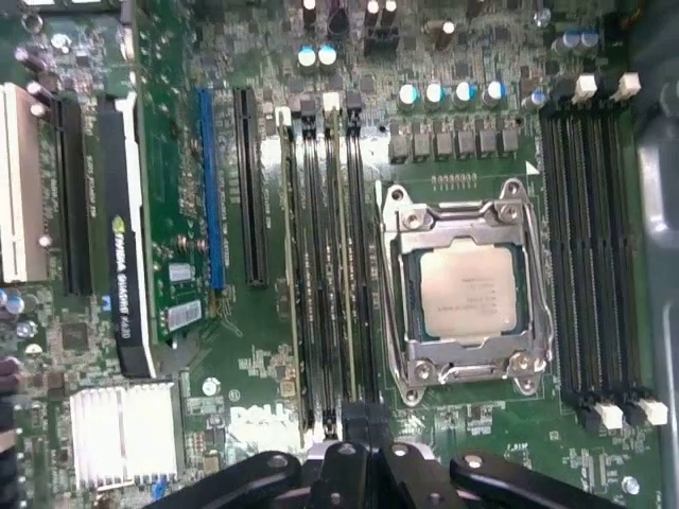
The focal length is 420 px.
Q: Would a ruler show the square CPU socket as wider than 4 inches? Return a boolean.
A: False
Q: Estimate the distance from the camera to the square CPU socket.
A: 7.6 inches.
